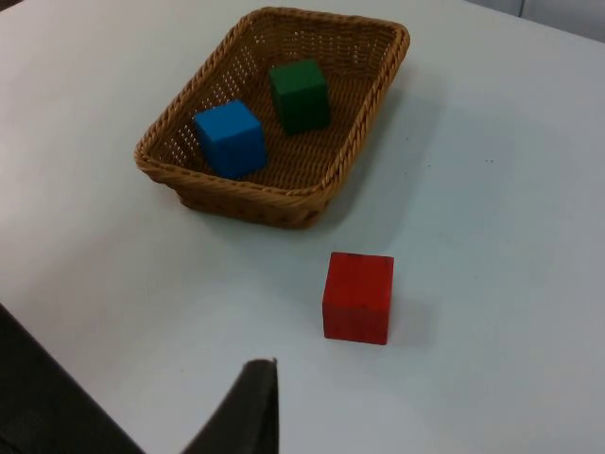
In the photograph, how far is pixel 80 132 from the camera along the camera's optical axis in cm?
65.6

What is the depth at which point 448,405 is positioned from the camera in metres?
0.412

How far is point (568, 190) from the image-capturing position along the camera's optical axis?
54.0cm

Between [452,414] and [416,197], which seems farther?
[416,197]

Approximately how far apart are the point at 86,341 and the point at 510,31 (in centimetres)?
61.0

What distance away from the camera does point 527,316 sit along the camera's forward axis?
0.456 meters

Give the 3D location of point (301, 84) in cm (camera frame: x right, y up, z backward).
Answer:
(0.0, 15.8, -57.5)

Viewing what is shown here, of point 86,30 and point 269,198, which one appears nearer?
point 269,198

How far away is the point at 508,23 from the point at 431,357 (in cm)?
50.2

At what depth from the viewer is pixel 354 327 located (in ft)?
1.428

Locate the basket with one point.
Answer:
[247,194]

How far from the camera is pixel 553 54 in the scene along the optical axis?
686mm

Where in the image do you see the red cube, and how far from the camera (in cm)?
[358, 296], 42.1 cm

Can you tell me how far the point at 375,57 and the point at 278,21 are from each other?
122 mm

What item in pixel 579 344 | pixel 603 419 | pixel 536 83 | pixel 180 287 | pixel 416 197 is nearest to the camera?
pixel 603 419

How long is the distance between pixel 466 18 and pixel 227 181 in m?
0.452

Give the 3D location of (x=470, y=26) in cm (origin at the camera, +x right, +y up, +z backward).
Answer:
(21.5, 27.6, -74.0)

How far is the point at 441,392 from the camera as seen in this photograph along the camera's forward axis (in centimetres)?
41.9

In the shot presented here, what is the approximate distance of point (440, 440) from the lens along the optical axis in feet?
1.302
